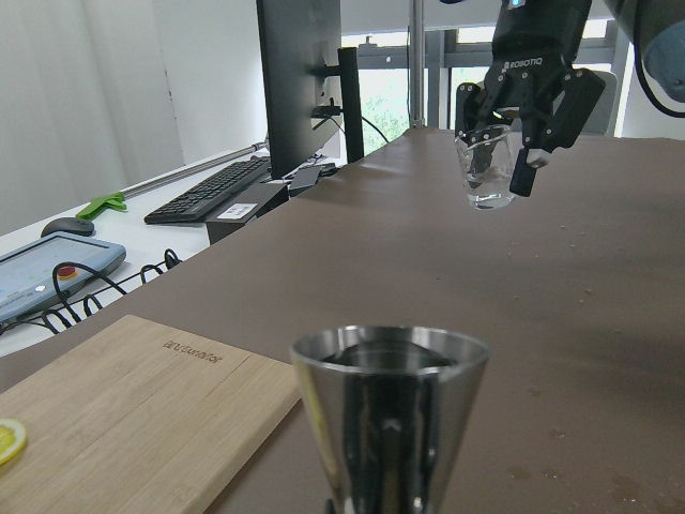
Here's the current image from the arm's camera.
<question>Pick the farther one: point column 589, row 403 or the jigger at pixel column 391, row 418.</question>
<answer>It's point column 589, row 403.</answer>
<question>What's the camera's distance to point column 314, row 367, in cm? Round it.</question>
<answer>Estimated at 12 cm.</answer>
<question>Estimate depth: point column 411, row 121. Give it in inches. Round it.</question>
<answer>Somewhere near 53 in.</answer>
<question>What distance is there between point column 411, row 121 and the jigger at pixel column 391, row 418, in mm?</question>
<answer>Straight line: 1296 mm.</answer>
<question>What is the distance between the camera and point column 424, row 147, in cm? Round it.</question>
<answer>The camera is 117 cm from point column 424, row 147.</answer>
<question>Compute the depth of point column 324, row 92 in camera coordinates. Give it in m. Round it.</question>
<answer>It's 1.11 m away.</answer>
